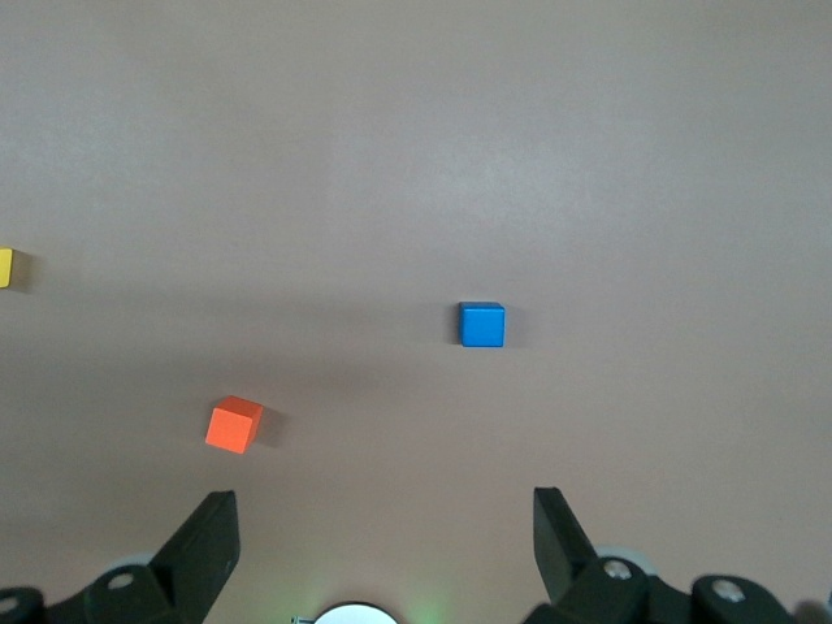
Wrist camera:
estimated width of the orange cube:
55mm
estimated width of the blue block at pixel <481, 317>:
54mm
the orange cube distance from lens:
623mm
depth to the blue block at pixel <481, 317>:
603mm
